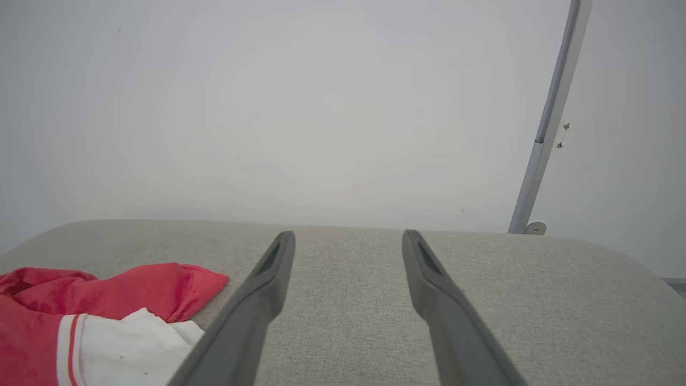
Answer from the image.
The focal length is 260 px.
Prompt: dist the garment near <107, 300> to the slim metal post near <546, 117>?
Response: 0.725 m

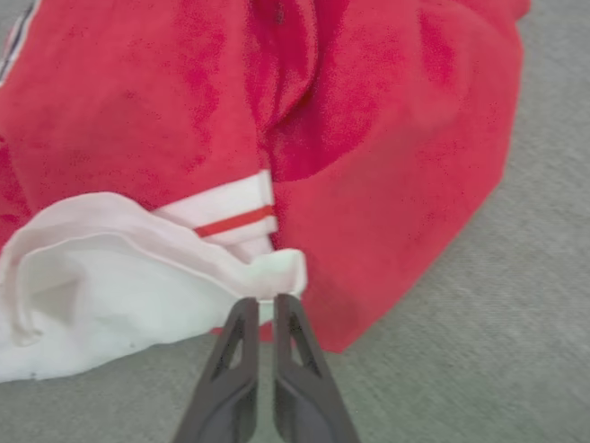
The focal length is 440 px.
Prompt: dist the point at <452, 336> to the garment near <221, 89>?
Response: 0.122 m

